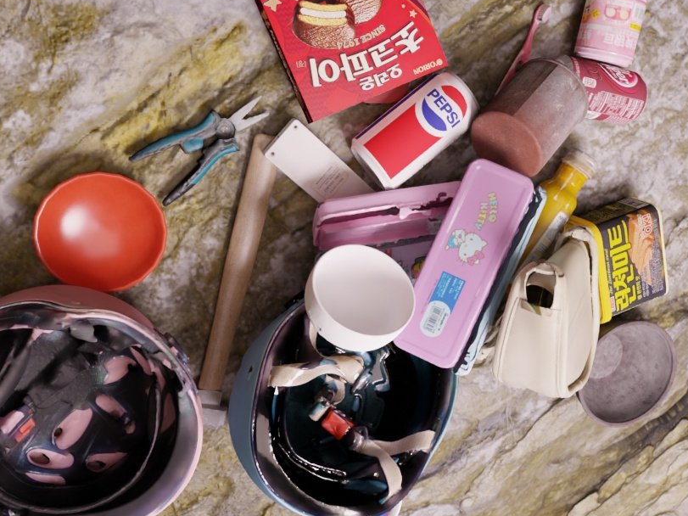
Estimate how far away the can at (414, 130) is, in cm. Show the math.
Edges: (367, 171), (468, 87)
True span across the line of sight: about 14.1 cm
Apparent span = sqrt((468 - 367)^2 + (171 - 87)^2) = 131 px
Focal length: about 780 px
Depth = focal length * true span / apparent span = 780 * 14.1 / 131 = 84.0 cm
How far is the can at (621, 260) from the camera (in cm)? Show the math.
Edges: (603, 205), (640, 304)
True span across the line of sight: about 13.1 cm
Apparent span = sqrt((640 - 603)^2 + (304 - 205)^2) = 106 px
Depth = focal length * true span / apparent span = 780 * 13.1 / 106 = 96.4 cm
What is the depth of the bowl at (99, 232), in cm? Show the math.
Edges: (32, 232), (167, 232)
True span across the line of sight: about 13.4 cm
Apparent span = 167 - 32 = 135 px
Depth = focal length * true span / apparent span = 780 * 13.4 / 135 = 77.4 cm
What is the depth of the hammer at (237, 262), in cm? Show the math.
Edges: (267, 133), (207, 427)
True span across the line of sight: about 32.1 cm
Apparent span = sqrt((267 - 207)^2 + (427 - 133)^2) = 300 px
Depth = focal length * true span / apparent span = 780 * 32.1 / 300 = 83.5 cm
